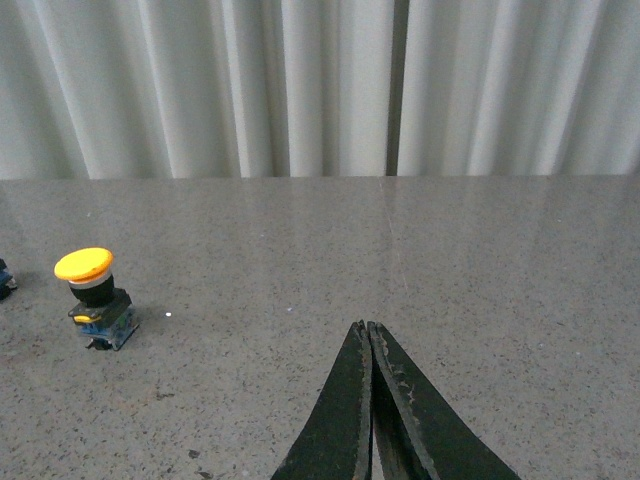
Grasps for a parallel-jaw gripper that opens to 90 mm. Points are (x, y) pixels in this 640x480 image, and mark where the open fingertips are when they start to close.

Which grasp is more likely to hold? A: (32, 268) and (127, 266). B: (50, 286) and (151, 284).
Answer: B

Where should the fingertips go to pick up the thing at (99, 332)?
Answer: [[51, 308], [136, 280]]

